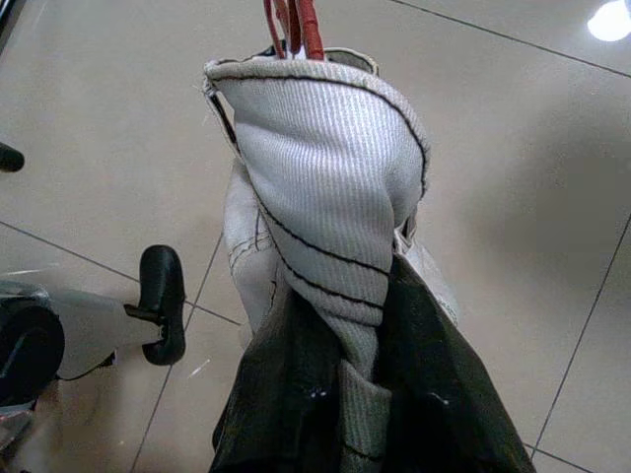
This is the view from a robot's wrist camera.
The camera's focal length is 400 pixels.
Prompt: I'd like the distance from the camera to pixel x=479, y=53. In m, please.
Response: The camera is 0.621 m from pixel x=479, y=53.

Prompt: Work out how far pixel x=130, y=238 is from pixel x=140, y=310. In m, please.
Response: About 0.156 m.

Prompt: Can you tell me whether pixel x=33, y=304 or pixel x=303, y=297 is closer to the camera?
Response: That's pixel x=303, y=297.

